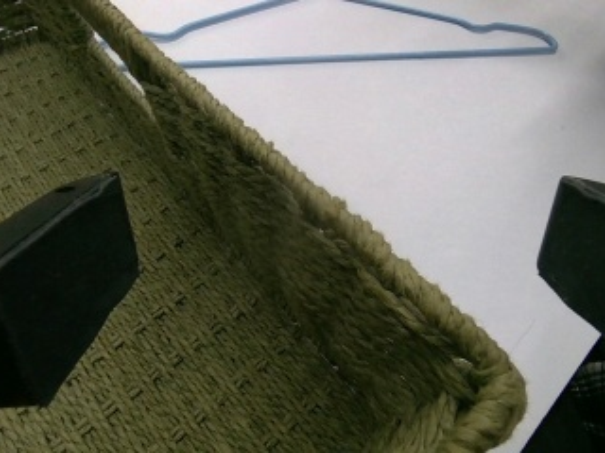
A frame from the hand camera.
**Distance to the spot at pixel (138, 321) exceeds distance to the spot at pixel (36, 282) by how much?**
That's about 13.9 cm.

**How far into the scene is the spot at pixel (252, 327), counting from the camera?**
Depth: 20.3 cm.

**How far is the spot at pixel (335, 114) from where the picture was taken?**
About 29.5 cm.

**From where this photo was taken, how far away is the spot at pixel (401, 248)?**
23.5 cm, roughly.

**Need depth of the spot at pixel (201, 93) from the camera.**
The camera is 12.3 cm from the spot at pixel (201, 93).

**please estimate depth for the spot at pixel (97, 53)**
About 21.5 cm.

